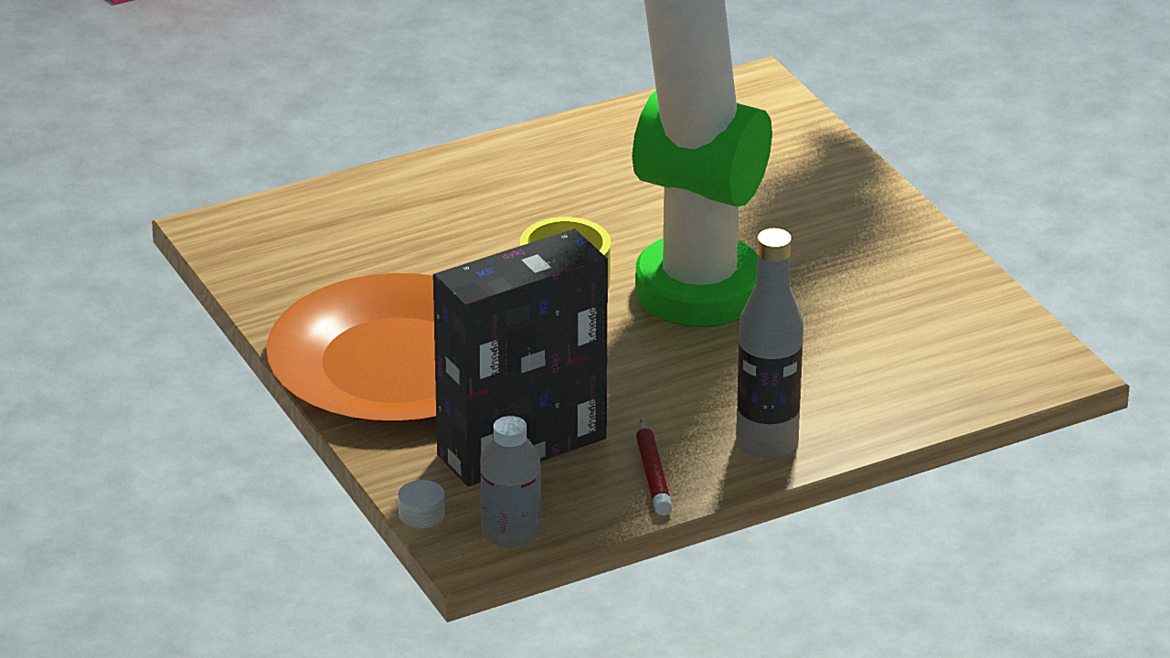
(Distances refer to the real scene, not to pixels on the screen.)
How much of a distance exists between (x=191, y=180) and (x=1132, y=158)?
4.496 feet

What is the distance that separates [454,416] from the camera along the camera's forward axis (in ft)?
12.11

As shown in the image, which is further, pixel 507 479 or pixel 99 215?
pixel 99 215

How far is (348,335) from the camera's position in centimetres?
391.2

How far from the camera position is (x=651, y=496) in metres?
3.70

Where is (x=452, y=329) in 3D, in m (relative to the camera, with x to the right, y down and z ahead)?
(-0.121, 0.000, 3.635)

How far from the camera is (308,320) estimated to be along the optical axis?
12.849ft

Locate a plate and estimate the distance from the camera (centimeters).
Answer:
[361,347], 389.6 centimeters

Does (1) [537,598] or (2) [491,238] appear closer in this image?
(2) [491,238]

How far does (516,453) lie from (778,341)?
0.28 meters

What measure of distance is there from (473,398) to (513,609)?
126.9 centimetres

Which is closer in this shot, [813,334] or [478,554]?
[478,554]

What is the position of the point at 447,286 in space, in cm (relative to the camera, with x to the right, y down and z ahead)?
(-12.6, -3.9, 362.0)

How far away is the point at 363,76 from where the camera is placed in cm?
595.5

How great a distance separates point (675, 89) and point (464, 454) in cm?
41.0

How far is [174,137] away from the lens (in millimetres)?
5809

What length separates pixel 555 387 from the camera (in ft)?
12.16

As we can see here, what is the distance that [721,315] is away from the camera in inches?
154.57
